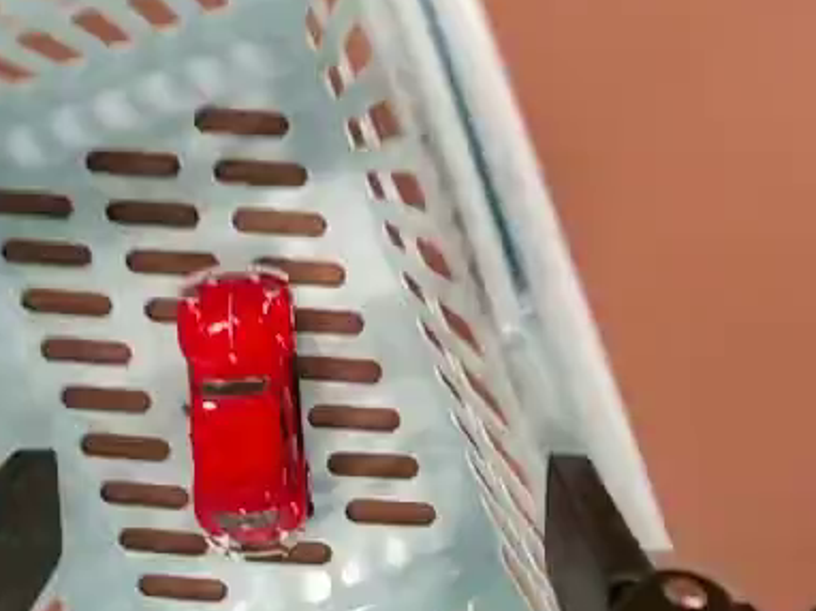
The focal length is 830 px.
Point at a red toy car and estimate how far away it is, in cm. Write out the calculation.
Location: (236, 336)
Edge pixels: (230, 274), (256, 546)
Size in pixels = sqrt((256 - 230)**2 + (546 - 274)**2) = 273 px
Physical size ~ 10.4 cm
Distance from the camera = focal length * physical size / size in pixels = 830 * 10.4 / 273 = 31.6 cm
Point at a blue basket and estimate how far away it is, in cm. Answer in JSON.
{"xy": [75, 13], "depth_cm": 26.8}
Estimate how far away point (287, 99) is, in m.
0.337
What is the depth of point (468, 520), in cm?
35.0
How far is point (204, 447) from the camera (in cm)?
30.7
